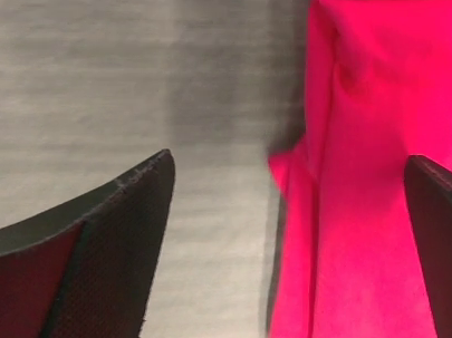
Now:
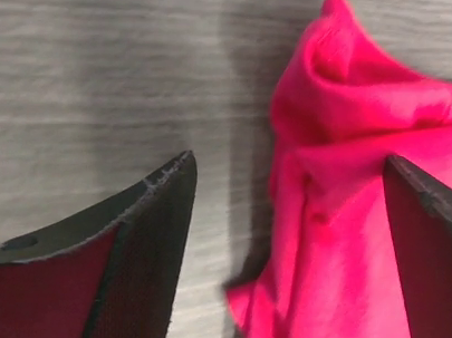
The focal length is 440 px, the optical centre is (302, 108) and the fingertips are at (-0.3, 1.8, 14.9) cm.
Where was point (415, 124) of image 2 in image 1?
out of view
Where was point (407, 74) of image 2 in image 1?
out of view
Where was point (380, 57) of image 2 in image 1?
out of view
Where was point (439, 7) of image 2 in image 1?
out of view
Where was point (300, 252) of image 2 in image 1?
[330, 114]
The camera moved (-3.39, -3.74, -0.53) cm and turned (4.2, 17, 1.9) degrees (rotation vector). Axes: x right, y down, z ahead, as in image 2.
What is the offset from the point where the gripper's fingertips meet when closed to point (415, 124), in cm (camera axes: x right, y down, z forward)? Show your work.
In image 1: out of view, so can't triangulate
Estimated depth: about 16.2 cm
Right of the camera = (x - centre x) * depth / focal length = (415 - 302) * 16.2 / 440 = 4.2 cm
Down from the camera = (y - centre y) * depth / focal length = (124 - 108) * 16.2 / 440 = 0.6 cm
Offset = (right, down, depth) - fingertips = (4.2, 0.6, 16.2) - (-0.3, 1.8, 14.9) = (4.5, -1.2, 1.3) cm
Would the fingertips close on that exact spot? no
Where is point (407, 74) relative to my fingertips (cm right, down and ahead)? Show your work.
In image 1: out of view, so can't triangulate
Estimated depth: about 16.8 cm
Right of the camera = (x - centre x) * depth / focal length = (407 - 302) * 16.8 / 440 = 4.0 cm
Down from the camera = (y - centre y) * depth / focal length = (74 - 108) * 16.8 / 440 = -1.3 cm
Offset = (right, down, depth) - fingertips = (4.0, -1.3, 16.8) - (-0.3, 1.8, 14.9) = (4.3, -3.1, 1.9) cm
Would the fingertips close on that exact spot? no
